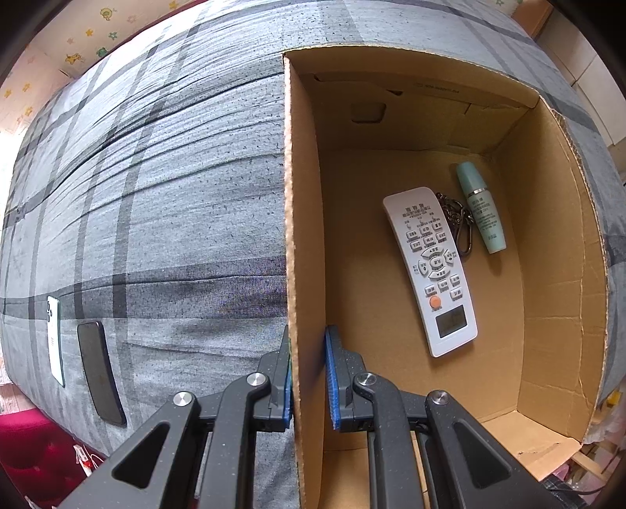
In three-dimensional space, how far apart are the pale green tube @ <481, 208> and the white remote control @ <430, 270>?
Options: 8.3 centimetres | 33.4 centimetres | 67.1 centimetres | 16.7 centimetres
8.3 centimetres
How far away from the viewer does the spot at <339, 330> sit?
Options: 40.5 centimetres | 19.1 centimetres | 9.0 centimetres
19.1 centimetres
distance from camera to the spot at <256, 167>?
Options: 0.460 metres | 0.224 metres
0.224 metres
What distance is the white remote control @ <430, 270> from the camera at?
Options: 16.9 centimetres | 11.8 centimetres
16.9 centimetres
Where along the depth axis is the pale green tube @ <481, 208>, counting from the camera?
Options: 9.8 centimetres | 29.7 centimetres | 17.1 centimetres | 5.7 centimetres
17.1 centimetres
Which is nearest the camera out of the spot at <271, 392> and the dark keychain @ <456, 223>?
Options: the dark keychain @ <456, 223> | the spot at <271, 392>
the spot at <271, 392>
